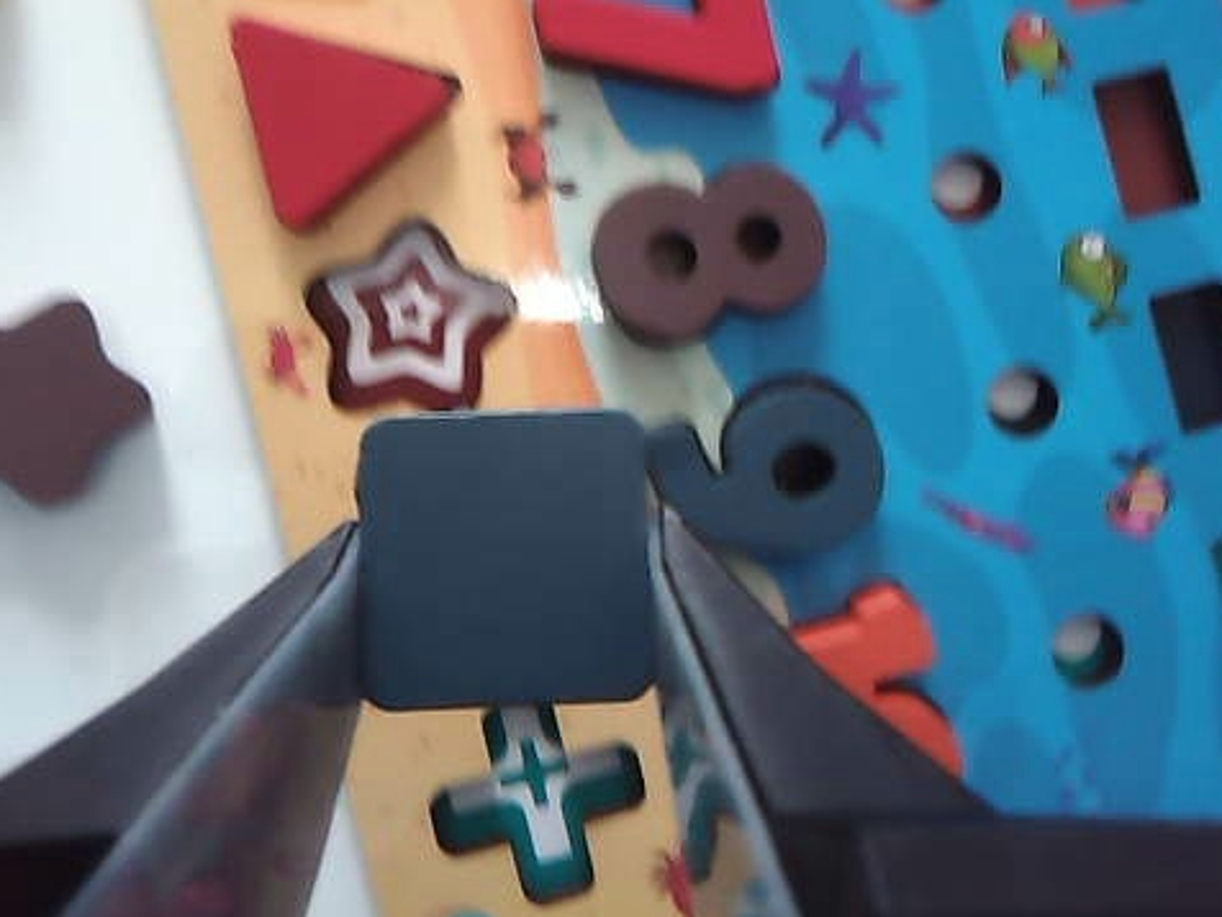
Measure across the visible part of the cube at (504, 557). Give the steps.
Physical span ≈ 3.1 cm
Edge pixels: (501, 413), (509, 708)
Span in pixels = √((509 - 501)² + (708 - 413)²) = 295 px
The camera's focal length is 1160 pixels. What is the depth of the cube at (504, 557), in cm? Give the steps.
Depth = focal length · physical span / span in pixels = 1160 · 3.1 / 295 = 12.2 cm
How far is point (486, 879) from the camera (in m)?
0.200
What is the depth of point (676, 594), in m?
0.106
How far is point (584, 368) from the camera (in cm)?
19.7
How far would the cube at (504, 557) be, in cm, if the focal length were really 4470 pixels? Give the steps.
Depth = focal length · physical span / span in pixels = 4470 · 3.1 / 295 = 47.0 cm
